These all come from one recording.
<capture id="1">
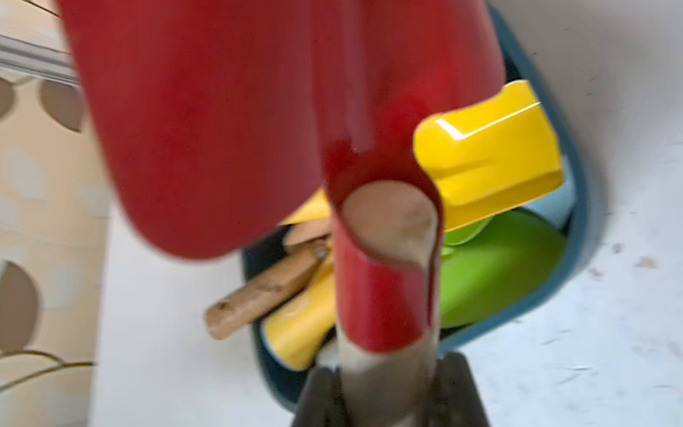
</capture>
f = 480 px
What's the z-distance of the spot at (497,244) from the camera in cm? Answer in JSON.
{"estimate_cm": 26.2}
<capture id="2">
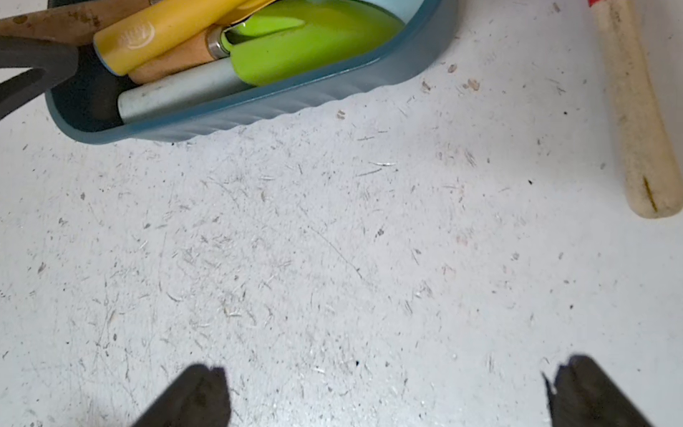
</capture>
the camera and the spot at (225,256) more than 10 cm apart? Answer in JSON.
{"estimate": true}
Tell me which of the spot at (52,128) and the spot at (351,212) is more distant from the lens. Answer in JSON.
{"estimate": "spot at (52,128)"}
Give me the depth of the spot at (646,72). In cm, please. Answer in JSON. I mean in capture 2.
{"estimate_cm": 18.9}
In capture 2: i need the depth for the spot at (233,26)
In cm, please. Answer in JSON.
{"estimate_cm": 27.3}
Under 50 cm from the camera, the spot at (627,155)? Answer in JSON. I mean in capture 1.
{"estimate": true}
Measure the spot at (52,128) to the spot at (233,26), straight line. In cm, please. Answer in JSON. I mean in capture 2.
{"estimate_cm": 19.1}
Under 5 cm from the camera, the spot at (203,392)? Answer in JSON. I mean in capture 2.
{"estimate": false}
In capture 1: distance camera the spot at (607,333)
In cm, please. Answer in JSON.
{"estimate_cm": 24.7}
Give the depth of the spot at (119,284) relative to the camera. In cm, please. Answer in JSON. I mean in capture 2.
{"estimate_cm": 33.6}
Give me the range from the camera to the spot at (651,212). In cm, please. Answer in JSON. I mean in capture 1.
{"estimate_cm": 23.0}
